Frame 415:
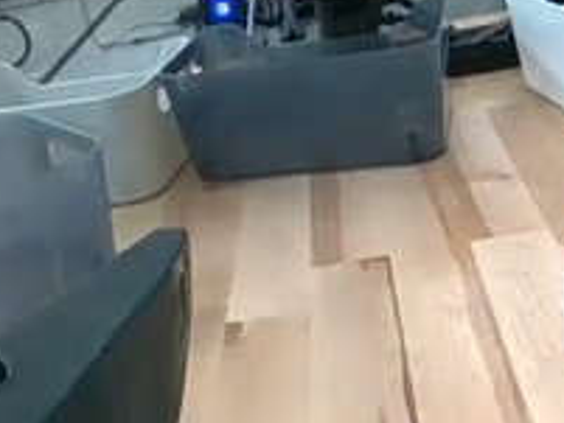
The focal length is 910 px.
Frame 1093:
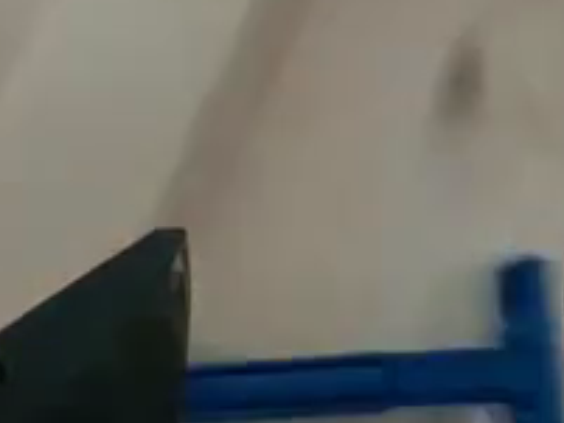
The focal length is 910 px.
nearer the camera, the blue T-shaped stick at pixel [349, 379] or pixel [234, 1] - The blue T-shaped stick at pixel [349, 379]
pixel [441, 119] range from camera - 18.0 centimetres
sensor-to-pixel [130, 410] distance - 8.4 centimetres
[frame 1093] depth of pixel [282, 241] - 17.7 centimetres
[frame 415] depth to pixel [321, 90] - 51.9 centimetres
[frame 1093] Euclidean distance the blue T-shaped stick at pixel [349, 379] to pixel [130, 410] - 8.2 centimetres
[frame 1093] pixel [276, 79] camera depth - 18.6 centimetres
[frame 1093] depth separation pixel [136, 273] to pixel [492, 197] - 8.0 centimetres
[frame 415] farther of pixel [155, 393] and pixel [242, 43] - Pixel [242, 43]
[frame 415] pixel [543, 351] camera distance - 33.0 centimetres
